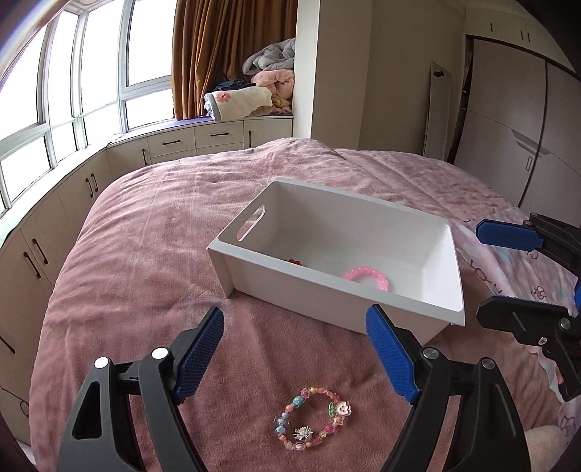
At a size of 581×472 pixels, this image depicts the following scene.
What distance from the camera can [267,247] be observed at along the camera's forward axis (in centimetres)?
37.7

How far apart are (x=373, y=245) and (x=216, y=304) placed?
0.26 metres

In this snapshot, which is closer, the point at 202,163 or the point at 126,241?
the point at 126,241

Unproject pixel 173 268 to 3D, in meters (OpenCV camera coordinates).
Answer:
(-0.190, 0.029, 0.320)

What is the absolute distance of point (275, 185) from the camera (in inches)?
13.85

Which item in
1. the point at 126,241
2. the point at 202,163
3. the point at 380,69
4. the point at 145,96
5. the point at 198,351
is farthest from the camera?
the point at 145,96

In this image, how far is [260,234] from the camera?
35.0 cm

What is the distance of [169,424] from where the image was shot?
40mm

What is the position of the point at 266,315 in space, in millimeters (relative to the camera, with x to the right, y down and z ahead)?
(-34, 85, 282)

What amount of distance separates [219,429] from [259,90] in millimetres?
1715

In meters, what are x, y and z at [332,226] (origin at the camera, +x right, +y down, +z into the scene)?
(0.067, -0.041, 0.365)

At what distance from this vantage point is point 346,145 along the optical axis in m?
1.41

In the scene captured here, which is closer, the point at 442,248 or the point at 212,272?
the point at 442,248

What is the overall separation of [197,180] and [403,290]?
0.54 metres

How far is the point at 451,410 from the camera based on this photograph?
16.7cm

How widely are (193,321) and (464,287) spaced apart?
0.41 meters

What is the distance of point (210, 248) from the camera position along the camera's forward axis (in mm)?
240

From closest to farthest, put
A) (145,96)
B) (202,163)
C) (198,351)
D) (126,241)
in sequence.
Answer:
(198,351) → (126,241) → (202,163) → (145,96)

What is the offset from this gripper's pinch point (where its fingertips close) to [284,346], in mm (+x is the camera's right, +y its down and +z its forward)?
(-9, 81, 120)

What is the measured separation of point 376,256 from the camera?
0.36 meters

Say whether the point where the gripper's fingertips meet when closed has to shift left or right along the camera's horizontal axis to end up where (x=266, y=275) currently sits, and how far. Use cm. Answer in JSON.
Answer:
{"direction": "left", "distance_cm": 2.8}

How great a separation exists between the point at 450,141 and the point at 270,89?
6.274 feet

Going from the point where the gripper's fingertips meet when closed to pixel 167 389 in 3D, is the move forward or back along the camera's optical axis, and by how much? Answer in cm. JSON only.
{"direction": "back", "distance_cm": 7.7}

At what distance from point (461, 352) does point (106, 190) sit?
95.8 cm

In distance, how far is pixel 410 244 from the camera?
32.4 cm

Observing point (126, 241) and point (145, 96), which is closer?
point (126, 241)

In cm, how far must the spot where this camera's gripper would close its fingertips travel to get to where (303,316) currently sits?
16.5
